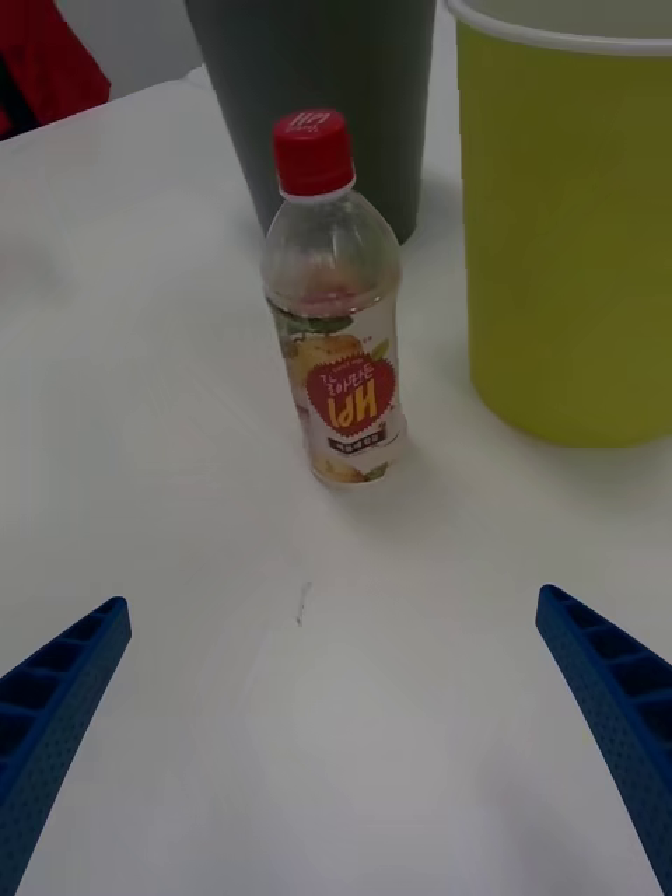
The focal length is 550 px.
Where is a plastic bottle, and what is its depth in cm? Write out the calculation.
Location: (335, 324)
Edge pixels: (266, 300), (397, 295)
Apparent size = √((397 − 266)² + (300 − 295)²) = 131 px
Physical size ≈ 6.2 cm
Depth = focal length × physical size ÷ apparent size = 550 × 6.2 ÷ 131 = 26.0 cm
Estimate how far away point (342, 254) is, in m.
0.239
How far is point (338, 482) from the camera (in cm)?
34.8
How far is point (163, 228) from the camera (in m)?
0.620
